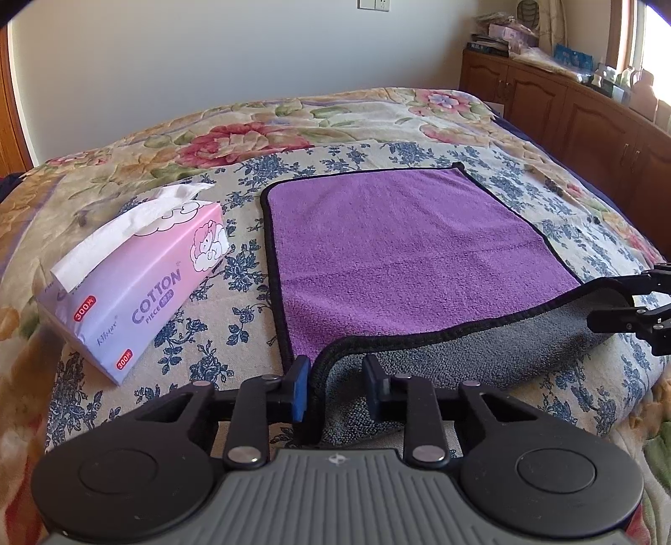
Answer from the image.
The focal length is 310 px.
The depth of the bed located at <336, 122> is 62.6 centimeters.
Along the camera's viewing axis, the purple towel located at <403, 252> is 26.4 centimeters out.
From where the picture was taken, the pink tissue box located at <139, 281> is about 17.1 centimeters away.
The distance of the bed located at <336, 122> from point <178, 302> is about 57.5 centimeters.
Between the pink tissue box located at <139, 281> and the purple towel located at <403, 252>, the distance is 20.7 centimeters.
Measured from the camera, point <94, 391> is 16.2 centimeters away.
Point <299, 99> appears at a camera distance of 72.0 centimeters.
